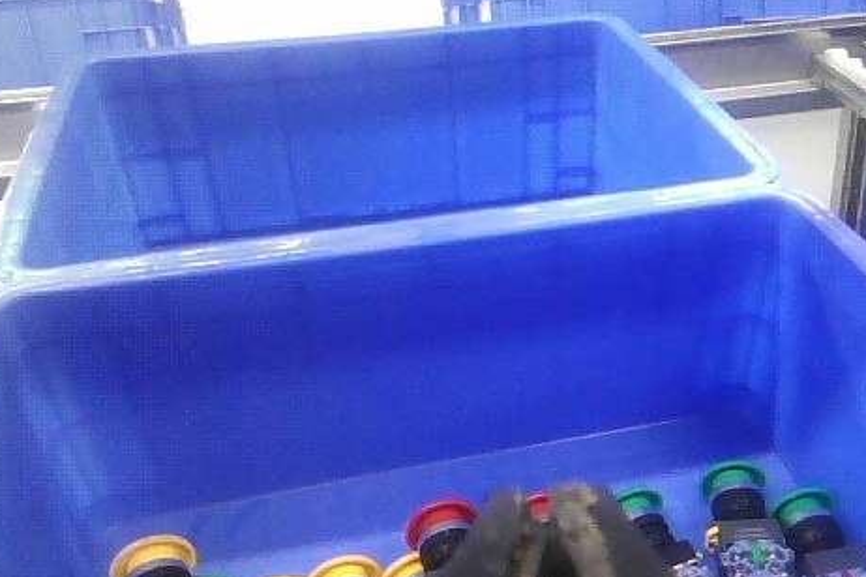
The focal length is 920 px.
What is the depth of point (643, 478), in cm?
55.3
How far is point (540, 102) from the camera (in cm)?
78.3
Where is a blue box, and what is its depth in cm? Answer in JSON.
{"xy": [169, 154], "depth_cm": 73.6}
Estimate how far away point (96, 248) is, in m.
0.61
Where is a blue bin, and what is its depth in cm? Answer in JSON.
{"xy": [261, 407], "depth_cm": 50.2}
